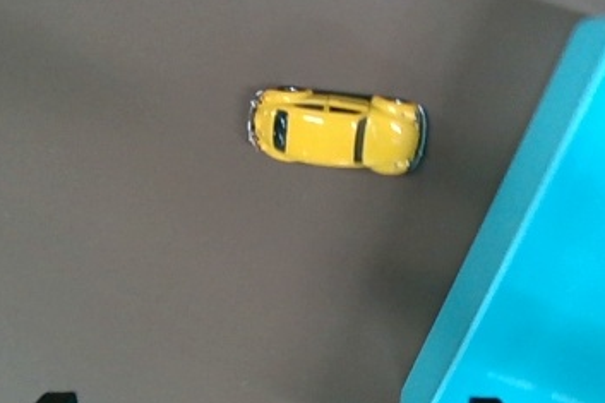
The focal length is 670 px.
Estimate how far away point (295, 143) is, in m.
0.42
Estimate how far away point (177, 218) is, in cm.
47.1
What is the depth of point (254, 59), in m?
0.43
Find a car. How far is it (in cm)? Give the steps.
Pixel: (333, 127)
Edges: (250, 118), (425, 141)
Span in the image = √((425 − 250)² + (141 − 118)²) = 177 px
Physical span ≈ 11.3 cm
Distance from the camera = focal length × physical span ÷ span in the image = 670 × 11.3 ÷ 177 = 42.8 cm
